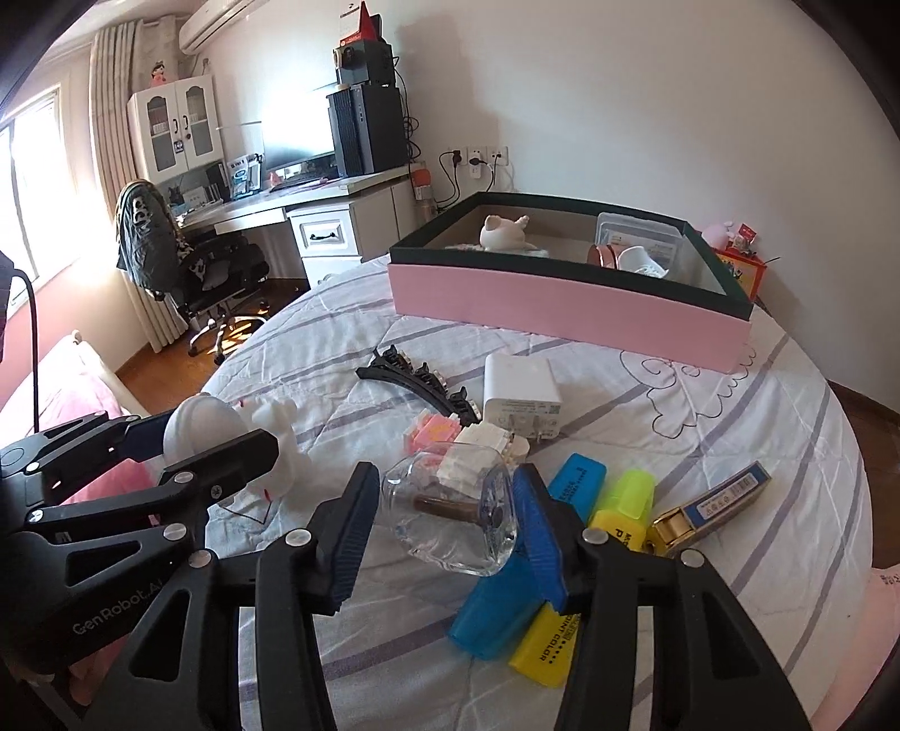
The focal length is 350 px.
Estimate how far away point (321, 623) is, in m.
0.109
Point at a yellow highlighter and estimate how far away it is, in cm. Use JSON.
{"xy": [545, 653], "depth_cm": 8.8}
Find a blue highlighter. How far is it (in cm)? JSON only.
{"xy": [501, 605], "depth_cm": 10.4}
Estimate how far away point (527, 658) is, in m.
0.088
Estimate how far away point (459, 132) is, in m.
1.158
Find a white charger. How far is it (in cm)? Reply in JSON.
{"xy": [523, 402], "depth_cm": 16.4}
